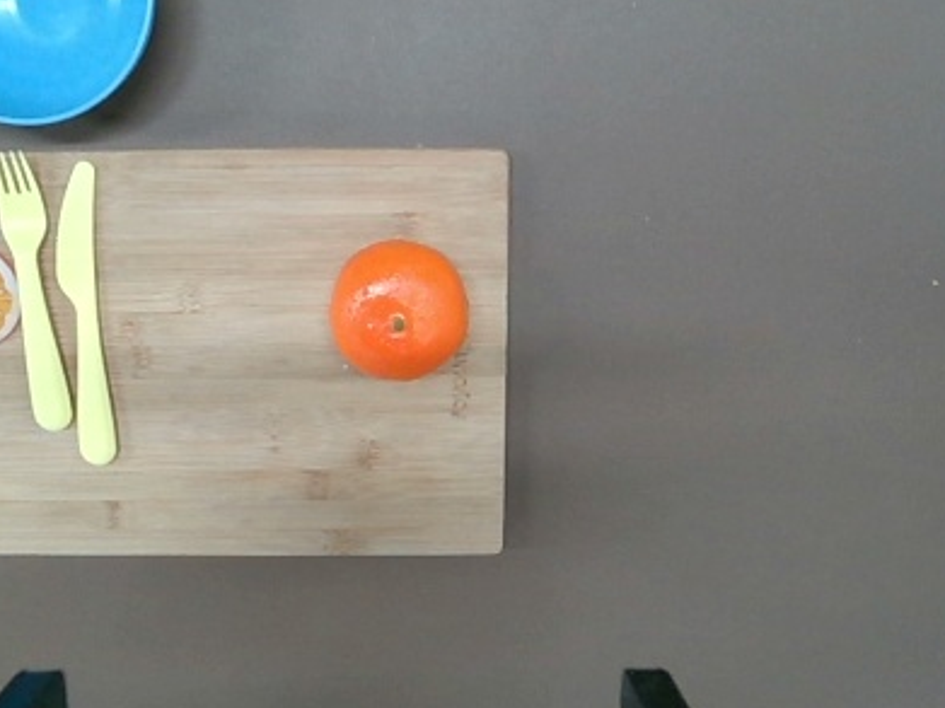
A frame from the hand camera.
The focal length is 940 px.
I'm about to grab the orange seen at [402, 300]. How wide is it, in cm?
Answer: 7.1
